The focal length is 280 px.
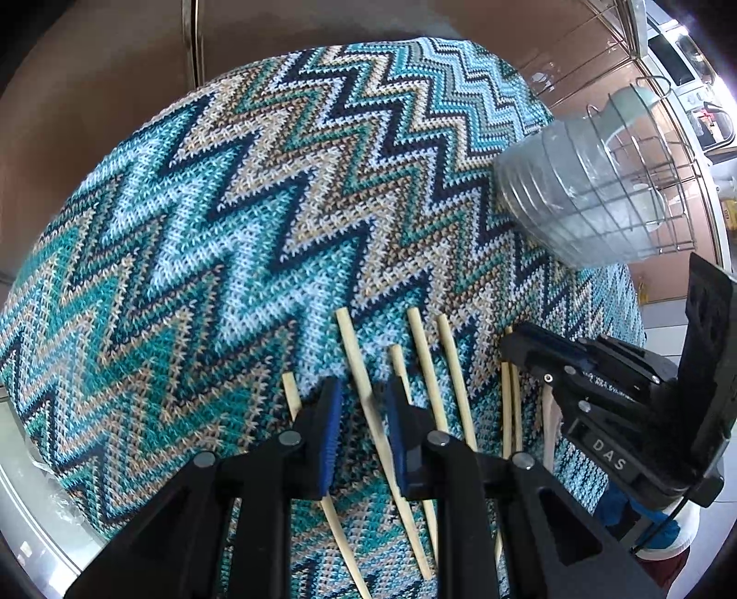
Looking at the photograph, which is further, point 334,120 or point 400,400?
point 334,120

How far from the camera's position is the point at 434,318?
143 millimetres

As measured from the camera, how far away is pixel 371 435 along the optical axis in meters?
0.123

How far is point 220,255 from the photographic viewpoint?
4.22 inches

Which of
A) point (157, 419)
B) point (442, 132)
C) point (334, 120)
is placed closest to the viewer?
point (157, 419)

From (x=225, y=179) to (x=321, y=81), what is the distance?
0.306 feet

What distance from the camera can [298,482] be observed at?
0.067 meters

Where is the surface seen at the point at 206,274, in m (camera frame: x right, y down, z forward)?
(-0.066, -0.015, 0.104)

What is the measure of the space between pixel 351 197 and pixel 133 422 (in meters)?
0.149

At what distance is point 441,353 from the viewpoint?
14.3cm

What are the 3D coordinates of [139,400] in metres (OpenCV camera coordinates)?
(-0.097, 0.039, 0.088)

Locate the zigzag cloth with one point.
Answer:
(194, 230)

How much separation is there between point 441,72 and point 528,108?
0.138 meters

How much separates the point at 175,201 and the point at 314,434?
0.114 m

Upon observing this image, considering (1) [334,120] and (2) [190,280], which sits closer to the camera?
(2) [190,280]

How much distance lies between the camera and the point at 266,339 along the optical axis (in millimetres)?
112

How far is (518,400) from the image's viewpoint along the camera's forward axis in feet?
0.522

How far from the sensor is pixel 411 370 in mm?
135

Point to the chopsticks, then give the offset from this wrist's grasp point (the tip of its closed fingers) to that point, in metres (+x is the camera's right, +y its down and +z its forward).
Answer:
[364, 392], offset (0.000, 0.002, -0.009)
